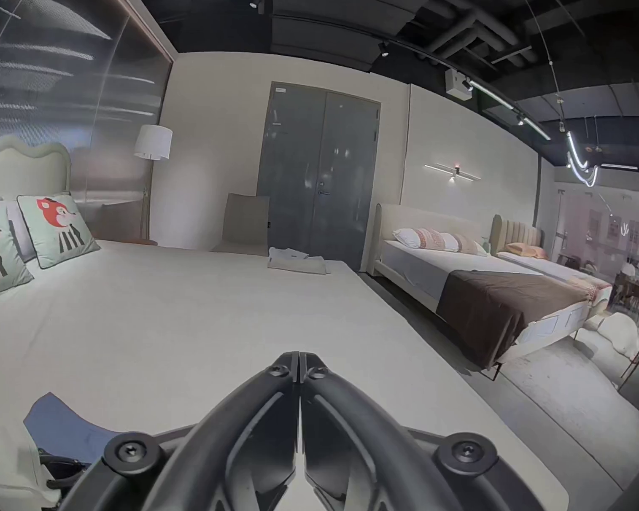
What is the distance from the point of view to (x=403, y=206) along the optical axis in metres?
2.984

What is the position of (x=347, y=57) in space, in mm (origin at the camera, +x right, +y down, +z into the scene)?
(400, -2515, 2358)

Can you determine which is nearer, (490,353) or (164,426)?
(164,426)

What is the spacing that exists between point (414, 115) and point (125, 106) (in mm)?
3555

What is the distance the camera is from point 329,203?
9.713 feet

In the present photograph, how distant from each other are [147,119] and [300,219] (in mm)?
2262

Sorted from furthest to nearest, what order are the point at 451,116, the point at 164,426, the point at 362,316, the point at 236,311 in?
the point at 451,116 > the point at 362,316 > the point at 236,311 > the point at 164,426

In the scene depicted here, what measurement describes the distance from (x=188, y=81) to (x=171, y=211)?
5.618 ft

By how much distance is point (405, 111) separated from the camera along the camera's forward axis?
285.5 cm

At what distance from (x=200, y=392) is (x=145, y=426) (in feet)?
0.398

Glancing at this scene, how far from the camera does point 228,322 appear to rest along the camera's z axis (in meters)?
0.593

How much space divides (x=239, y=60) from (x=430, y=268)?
3.244 metres

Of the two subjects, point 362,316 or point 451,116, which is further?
point 451,116

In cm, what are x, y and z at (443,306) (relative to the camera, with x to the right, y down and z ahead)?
(95.8, 39.3, 168.2)

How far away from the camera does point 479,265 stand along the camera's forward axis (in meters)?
2.047

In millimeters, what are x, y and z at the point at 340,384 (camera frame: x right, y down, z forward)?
(8, 49, 82)

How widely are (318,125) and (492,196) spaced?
10.491 feet

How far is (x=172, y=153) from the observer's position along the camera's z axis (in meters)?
2.353

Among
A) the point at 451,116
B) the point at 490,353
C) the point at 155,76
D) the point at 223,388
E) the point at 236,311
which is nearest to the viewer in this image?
the point at 223,388

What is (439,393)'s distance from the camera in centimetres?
42.2

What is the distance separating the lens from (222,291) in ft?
2.546

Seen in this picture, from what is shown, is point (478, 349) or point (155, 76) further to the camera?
point (155, 76)

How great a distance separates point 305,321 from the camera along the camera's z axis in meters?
0.680
